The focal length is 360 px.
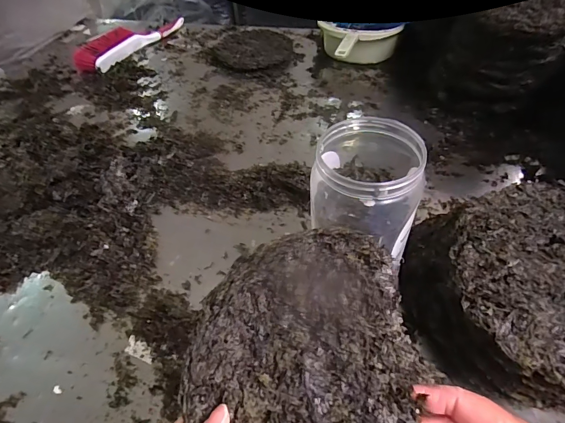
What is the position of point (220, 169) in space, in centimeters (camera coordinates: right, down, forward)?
(-11.6, -7.9, 67.4)

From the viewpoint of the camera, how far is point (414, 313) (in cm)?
46.3

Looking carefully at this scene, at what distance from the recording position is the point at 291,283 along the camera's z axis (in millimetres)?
259

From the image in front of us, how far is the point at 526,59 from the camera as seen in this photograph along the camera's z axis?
1.952 feet

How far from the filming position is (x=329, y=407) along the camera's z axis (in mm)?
237

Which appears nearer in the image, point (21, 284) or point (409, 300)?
point (409, 300)

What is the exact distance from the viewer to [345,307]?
0.25 m

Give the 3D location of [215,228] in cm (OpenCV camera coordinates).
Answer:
(-11.0, 2.7, 59.6)

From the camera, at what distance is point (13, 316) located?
0.51 meters

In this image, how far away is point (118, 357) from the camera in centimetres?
46.3

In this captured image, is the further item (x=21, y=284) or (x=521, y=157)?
(x=521, y=157)

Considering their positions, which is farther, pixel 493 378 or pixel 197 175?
pixel 197 175

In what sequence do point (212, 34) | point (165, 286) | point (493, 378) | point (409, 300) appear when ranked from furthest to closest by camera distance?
point (212, 34)
point (165, 286)
point (409, 300)
point (493, 378)

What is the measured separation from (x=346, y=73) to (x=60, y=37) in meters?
0.90

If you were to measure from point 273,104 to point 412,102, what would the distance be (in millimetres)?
300

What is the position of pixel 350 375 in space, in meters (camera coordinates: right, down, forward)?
(0.045, 0.109, 0.240)

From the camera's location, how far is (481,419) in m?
0.21

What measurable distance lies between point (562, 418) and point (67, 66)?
1.26 m

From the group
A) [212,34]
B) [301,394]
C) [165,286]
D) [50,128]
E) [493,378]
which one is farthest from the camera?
[212,34]

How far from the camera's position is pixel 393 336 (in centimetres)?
24.5

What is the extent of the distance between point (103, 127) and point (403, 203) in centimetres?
67.1

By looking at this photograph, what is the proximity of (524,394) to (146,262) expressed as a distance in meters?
0.49

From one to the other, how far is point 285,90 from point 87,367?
67.1 centimetres
